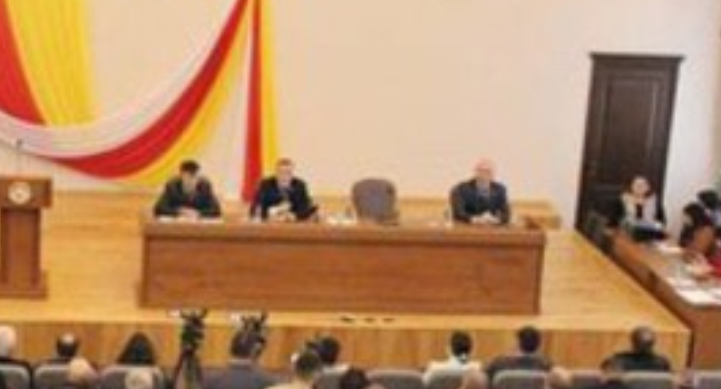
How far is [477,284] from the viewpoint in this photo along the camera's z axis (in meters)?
14.0

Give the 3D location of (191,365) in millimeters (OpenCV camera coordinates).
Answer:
(-1185, 1205, 12443)

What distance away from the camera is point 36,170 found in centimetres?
1704

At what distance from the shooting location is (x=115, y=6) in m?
16.8

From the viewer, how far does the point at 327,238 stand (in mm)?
13747

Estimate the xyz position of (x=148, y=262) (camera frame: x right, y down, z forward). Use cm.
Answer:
(-162, 52, 1352)

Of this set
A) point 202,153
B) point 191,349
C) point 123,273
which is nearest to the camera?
point 191,349

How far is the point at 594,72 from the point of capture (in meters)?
17.6

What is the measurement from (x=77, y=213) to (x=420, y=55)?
364 centimetres

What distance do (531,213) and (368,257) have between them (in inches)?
160

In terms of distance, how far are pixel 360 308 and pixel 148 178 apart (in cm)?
406

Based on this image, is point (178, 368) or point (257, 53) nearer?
point (178, 368)

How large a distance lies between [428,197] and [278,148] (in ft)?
5.12

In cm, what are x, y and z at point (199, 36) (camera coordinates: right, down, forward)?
(-153, -150, 1696)

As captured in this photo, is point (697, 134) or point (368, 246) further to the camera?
point (697, 134)

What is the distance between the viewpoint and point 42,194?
1323 cm

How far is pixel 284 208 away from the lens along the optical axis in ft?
46.0

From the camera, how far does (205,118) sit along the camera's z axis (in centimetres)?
1716

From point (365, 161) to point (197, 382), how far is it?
539 centimetres

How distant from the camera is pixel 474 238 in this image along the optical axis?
13898 millimetres

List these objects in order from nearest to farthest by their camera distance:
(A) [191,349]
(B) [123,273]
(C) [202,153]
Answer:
(A) [191,349] → (B) [123,273] → (C) [202,153]

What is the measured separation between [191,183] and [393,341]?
2.02 metres
